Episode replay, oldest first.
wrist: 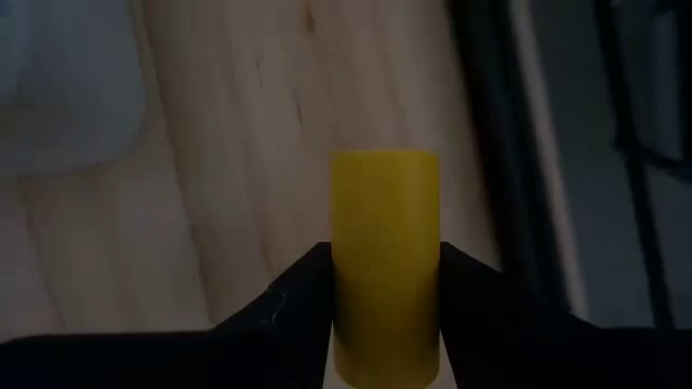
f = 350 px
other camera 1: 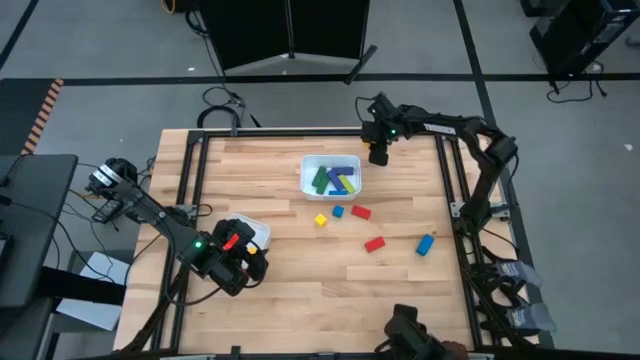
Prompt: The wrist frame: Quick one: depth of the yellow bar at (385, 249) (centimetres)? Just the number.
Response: 8.0

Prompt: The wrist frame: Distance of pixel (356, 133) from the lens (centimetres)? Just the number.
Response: 15.2

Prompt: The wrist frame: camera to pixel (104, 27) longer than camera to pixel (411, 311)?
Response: Yep.

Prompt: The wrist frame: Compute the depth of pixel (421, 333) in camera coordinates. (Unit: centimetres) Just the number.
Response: 8.3

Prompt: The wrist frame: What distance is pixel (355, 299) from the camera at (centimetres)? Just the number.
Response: 8.3

